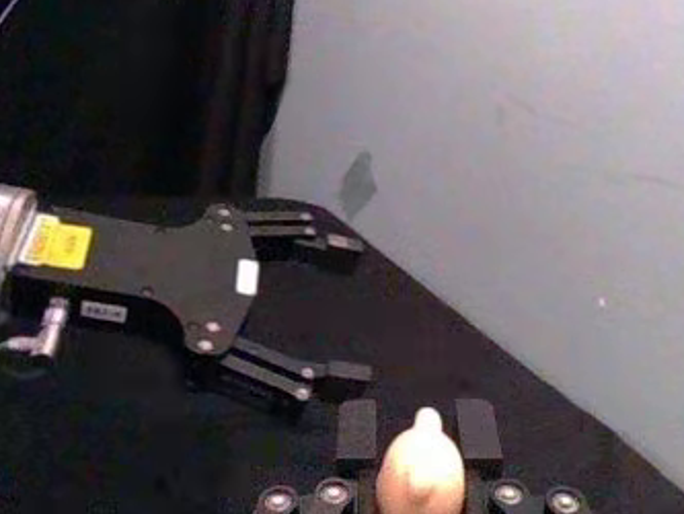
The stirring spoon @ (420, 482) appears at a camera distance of 14.2 centimetres.
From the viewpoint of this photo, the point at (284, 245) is 38.5 centimetres away.
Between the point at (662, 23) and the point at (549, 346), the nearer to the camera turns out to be the point at (662, 23).
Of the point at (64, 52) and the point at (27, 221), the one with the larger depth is the point at (64, 52).
